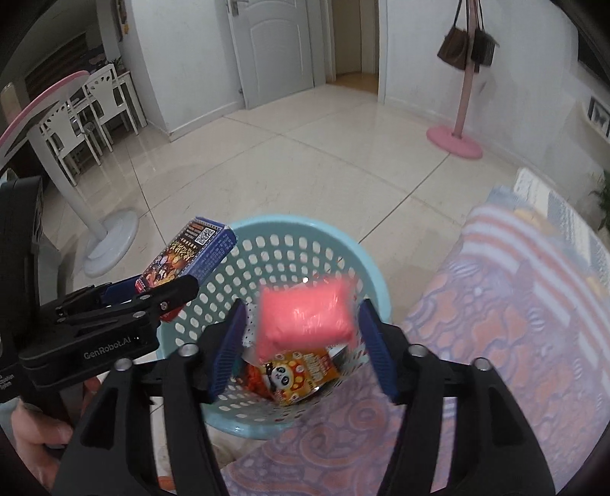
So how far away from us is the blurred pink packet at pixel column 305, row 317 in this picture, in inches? I'd say 4.3 inches.
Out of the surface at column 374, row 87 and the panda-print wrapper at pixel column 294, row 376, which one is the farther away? It would be the surface at column 374, row 87.
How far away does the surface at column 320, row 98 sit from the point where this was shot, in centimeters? It's 166.7 centimeters away.
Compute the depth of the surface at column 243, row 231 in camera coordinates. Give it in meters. It's about 0.321 meters away.
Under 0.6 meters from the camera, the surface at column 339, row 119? No
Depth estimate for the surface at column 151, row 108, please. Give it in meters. The depth is 1.476 meters.
